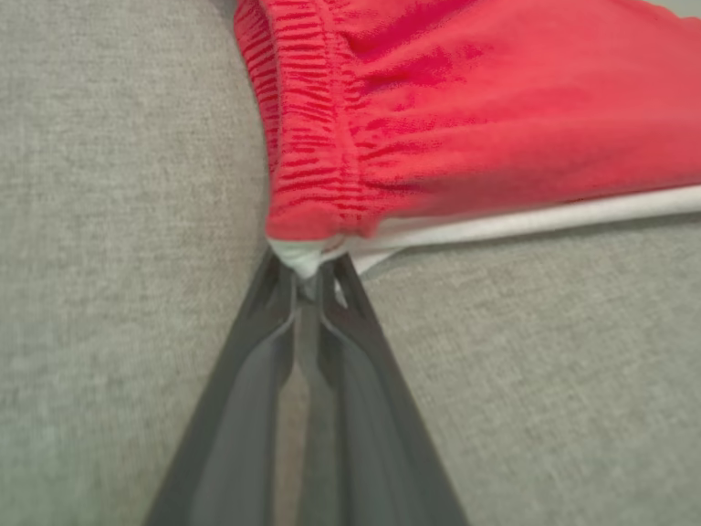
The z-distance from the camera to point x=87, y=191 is 3.6in.
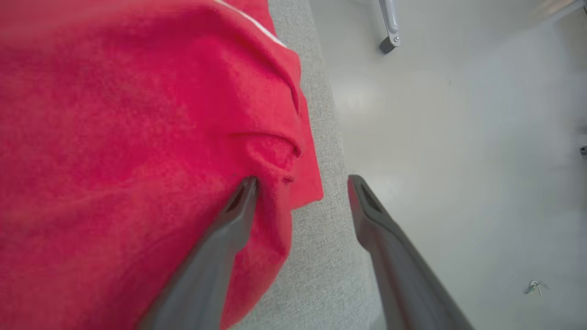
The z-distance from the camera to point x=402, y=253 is 2.6in.
